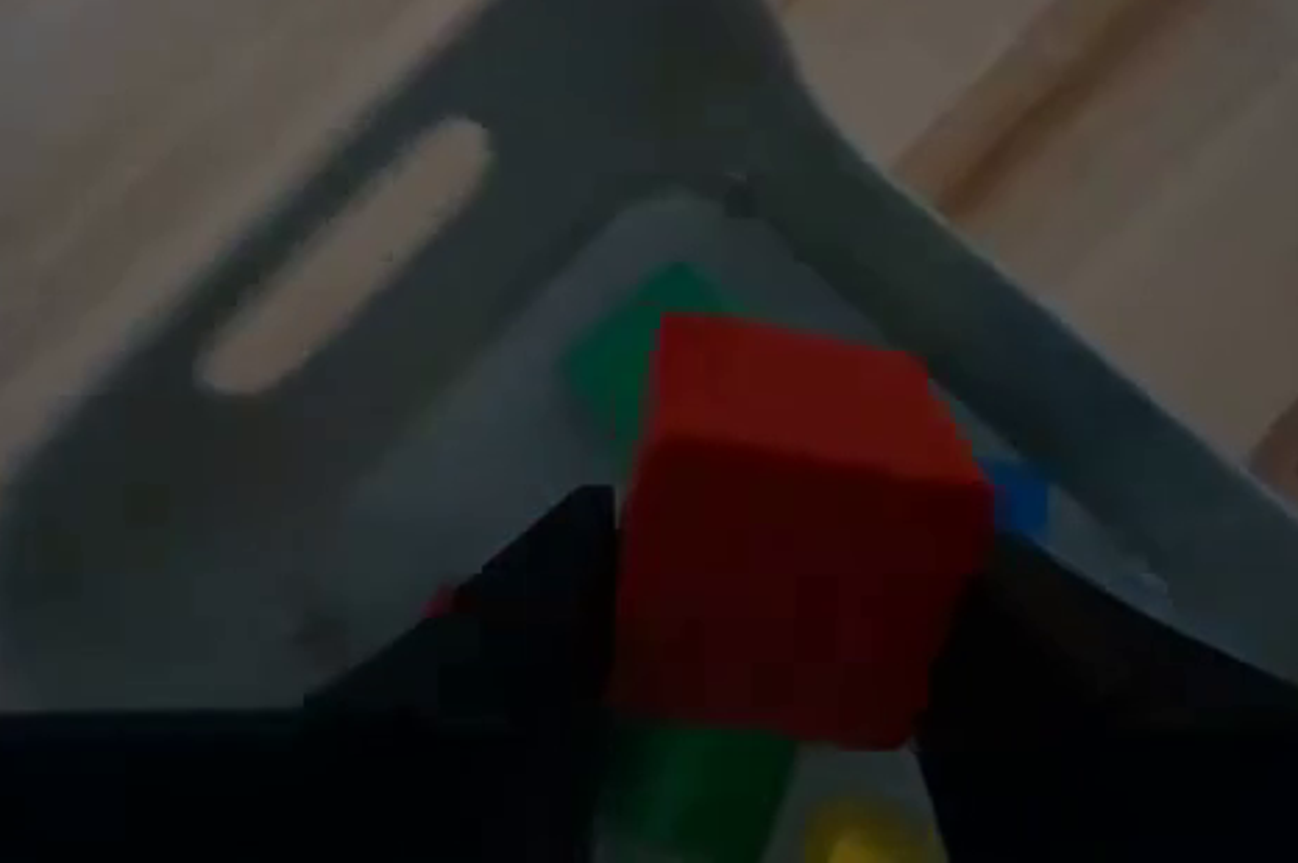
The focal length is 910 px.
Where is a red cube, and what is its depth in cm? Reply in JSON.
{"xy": [798, 530], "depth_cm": 8.1}
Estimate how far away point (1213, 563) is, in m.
0.154
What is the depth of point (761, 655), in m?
0.085
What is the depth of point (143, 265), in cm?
22.0
